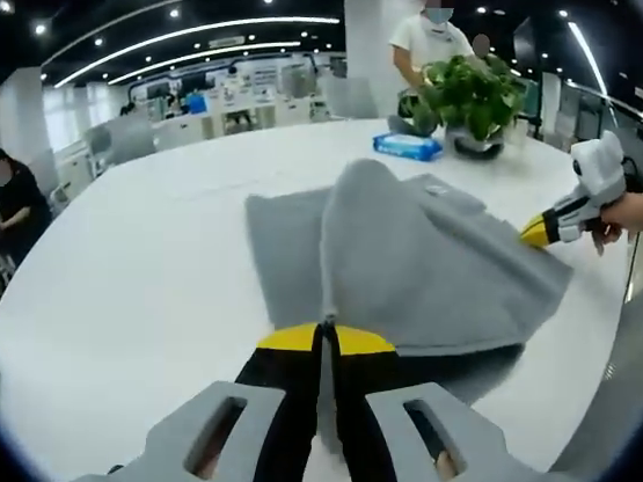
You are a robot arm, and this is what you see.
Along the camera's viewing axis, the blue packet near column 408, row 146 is 54 centimeters out.
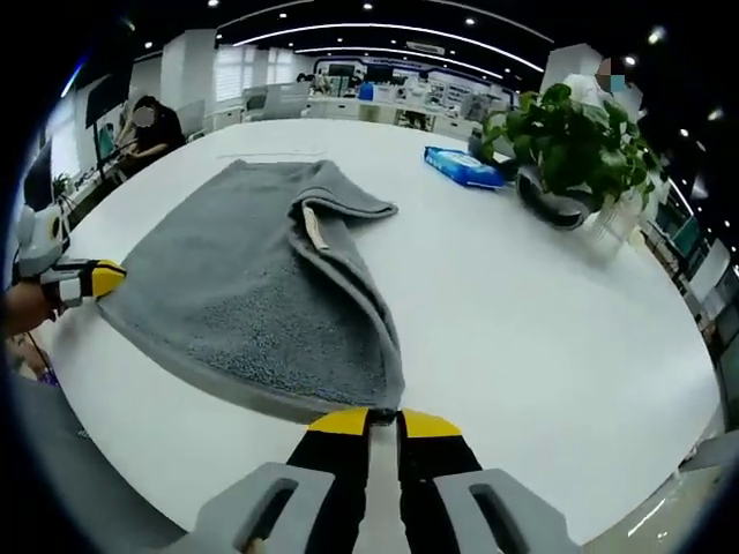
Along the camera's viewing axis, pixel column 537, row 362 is 17 centimeters out.
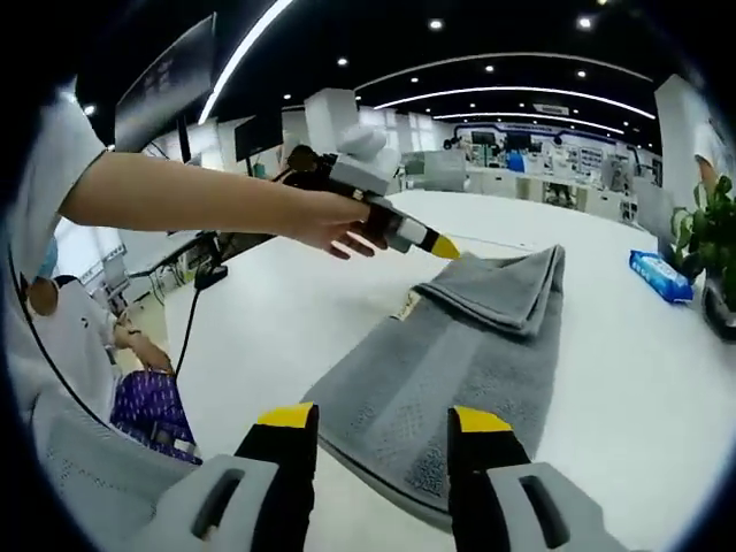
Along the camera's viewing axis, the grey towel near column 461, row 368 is 19 centimeters out.
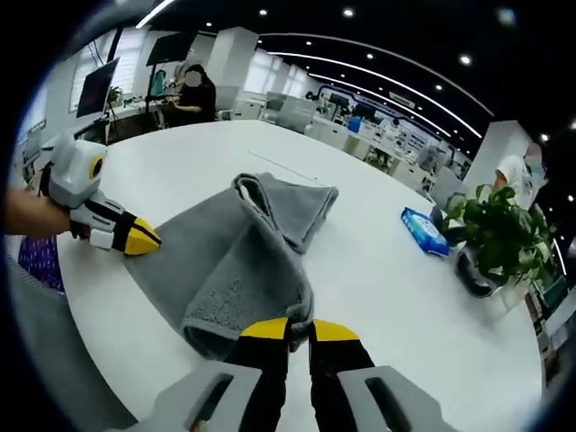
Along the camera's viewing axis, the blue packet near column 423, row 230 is 42 centimeters out.
